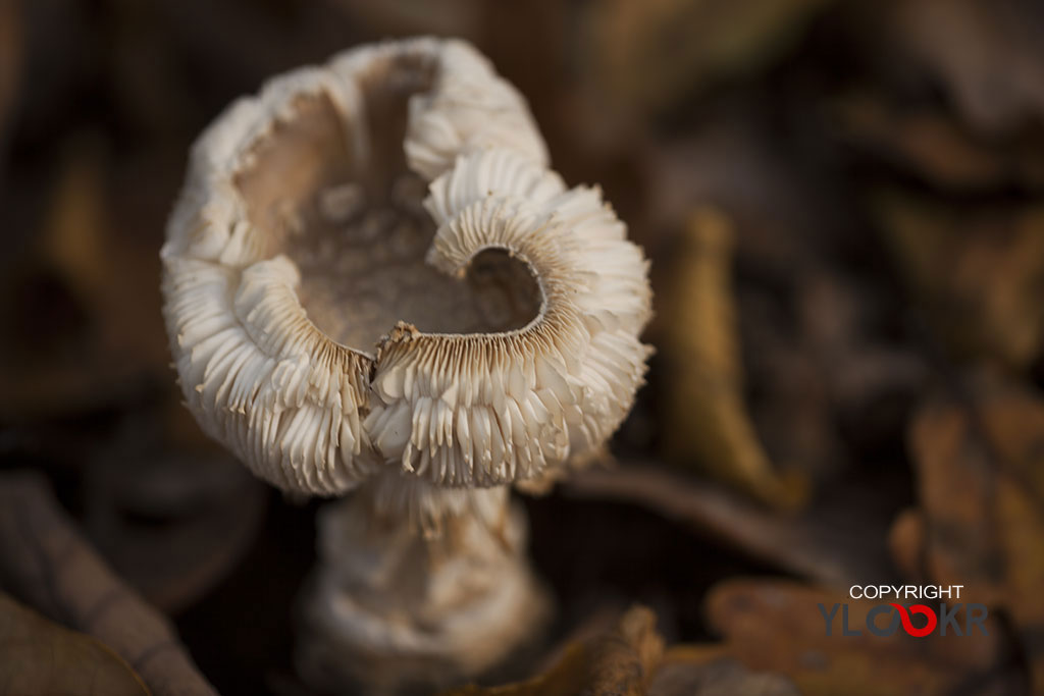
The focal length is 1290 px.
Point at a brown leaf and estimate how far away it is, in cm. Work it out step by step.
Pixel: (752, 525)
Opposite edges: (568, 478), (884, 559)
Size in the image = sqrt((884 - 568)^2 + (559 - 478)^2) = 326 px
Actual size ≈ 5.0 cm
Distance = focal length * actual size / size in the image = 1290 * 5.0 / 326 = 19.8 cm
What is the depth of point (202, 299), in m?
0.149
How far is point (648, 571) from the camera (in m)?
0.201
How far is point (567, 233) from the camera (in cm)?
14.6
